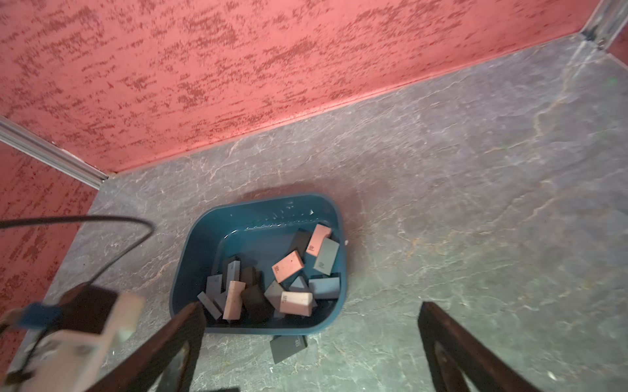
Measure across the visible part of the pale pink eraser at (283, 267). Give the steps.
True span: about 4.6 cm
Edge pixels: (274, 274), (300, 258)
Apparent span = sqrt((300 - 274)^2 + (274 - 258)^2) = 31 px
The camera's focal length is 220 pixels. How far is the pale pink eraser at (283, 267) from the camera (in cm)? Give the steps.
Depth = focal length * true span / apparent span = 220 * 4.6 / 31 = 32.6 cm
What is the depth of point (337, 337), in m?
0.278
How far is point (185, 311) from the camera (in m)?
0.087
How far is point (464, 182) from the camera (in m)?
0.321
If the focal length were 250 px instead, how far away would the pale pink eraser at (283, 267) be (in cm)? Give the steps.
Depth = focal length * true span / apparent span = 250 * 4.6 / 31 = 37.1 cm
